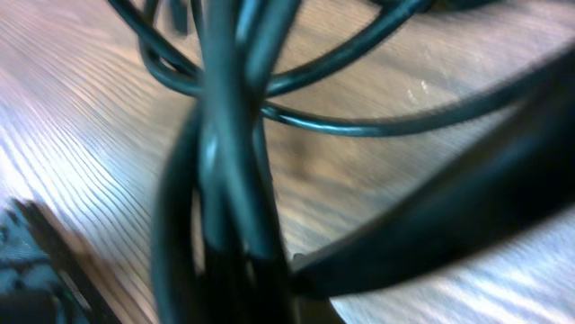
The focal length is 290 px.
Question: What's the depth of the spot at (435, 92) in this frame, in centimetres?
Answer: Looks like 20 centimetres.

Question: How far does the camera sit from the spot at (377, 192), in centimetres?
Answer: Roughly 19 centimetres.

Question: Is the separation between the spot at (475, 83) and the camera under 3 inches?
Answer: No.

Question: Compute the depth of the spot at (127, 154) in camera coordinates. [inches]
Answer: The spot at (127, 154) sits about 11 inches away.

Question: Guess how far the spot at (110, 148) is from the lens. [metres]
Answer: Looks like 0.30 metres.

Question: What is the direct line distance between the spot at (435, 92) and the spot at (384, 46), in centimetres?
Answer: approx 5 centimetres

